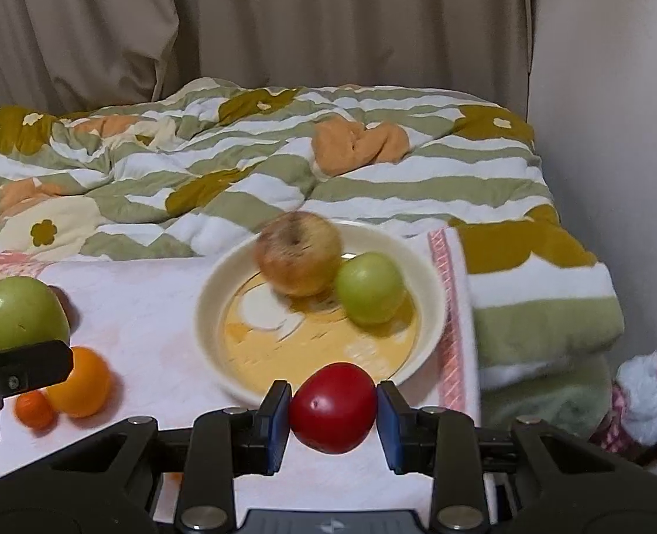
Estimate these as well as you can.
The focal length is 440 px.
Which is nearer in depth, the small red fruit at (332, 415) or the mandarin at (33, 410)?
the small red fruit

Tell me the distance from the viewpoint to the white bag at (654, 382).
around 53.7 cm

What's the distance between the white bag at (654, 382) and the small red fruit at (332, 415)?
around 67.9 cm

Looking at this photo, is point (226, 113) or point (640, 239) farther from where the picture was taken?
point (226, 113)

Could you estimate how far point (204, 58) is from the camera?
around 134.1 cm

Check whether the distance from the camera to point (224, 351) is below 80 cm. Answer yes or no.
yes

